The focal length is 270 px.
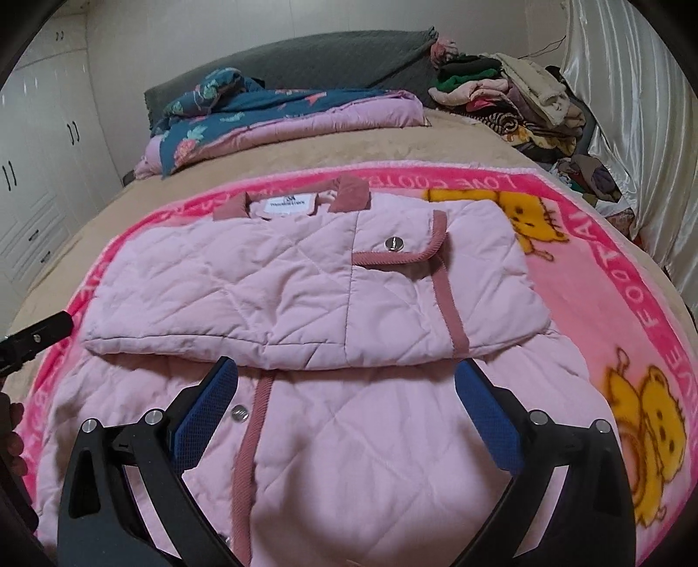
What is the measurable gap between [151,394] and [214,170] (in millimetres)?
873

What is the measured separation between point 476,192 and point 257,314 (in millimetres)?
371

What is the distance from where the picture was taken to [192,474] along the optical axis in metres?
0.123

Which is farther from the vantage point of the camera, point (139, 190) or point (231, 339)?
point (139, 190)

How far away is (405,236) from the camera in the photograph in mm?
210

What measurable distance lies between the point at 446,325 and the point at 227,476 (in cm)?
17.5

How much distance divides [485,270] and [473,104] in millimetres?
1409

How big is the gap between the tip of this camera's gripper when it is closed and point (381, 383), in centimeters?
5.7

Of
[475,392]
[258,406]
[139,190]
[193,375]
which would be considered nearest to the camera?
[475,392]

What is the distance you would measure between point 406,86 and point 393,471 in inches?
76.54

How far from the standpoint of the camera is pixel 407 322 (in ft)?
0.559

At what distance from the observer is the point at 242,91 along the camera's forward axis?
105.8cm

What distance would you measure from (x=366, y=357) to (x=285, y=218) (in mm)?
160

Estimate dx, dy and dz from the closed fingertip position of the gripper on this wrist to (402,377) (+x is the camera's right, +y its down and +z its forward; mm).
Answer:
(36, 26, 45)

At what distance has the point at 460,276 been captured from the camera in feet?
0.673

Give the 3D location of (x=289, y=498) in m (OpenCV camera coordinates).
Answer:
(-0.035, 0.124, 0.116)

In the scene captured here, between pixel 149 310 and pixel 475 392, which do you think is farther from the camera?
pixel 149 310

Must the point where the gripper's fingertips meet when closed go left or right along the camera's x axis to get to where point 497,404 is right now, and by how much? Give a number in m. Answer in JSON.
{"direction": "right", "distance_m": 0.048}

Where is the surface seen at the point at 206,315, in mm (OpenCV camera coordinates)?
(-106, 22, 179)

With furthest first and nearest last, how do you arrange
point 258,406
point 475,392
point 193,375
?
point 193,375 > point 258,406 > point 475,392

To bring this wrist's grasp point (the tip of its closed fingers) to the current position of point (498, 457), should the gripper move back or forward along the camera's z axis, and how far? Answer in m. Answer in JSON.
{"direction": "back", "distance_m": 0.066}

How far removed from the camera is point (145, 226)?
460mm

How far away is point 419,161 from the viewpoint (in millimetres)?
600

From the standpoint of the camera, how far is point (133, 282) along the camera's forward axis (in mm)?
220

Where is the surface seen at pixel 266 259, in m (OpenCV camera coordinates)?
(-0.068, -0.022, 0.215)

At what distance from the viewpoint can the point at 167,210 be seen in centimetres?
50.6

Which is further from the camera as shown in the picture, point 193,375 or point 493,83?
point 493,83
